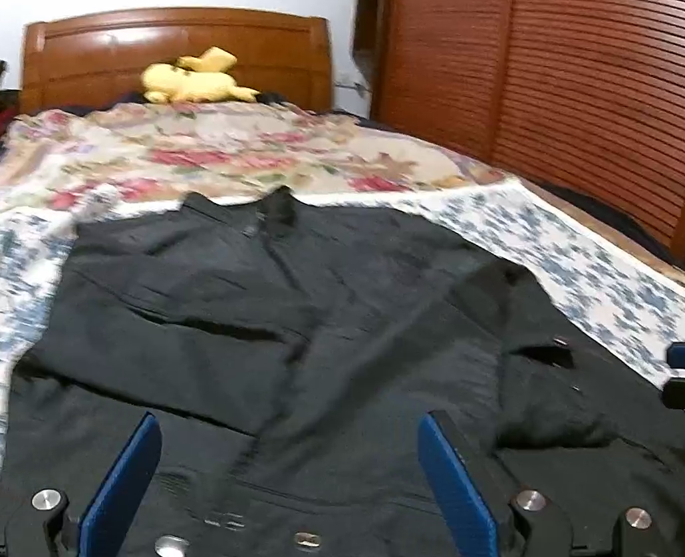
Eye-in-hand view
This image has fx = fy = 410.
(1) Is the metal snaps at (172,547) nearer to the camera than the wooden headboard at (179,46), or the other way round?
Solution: The metal snaps is closer.
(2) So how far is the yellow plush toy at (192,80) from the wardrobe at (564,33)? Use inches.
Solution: Close to 50.3 in.
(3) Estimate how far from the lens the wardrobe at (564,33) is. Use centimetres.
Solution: Close to 82.5 cm.
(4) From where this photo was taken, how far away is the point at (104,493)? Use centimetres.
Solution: 6.6 cm.
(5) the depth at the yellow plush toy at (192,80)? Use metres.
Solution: Roughly 1.379 m.
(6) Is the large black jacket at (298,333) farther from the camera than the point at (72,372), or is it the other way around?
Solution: The large black jacket at (298,333), it's more distant.
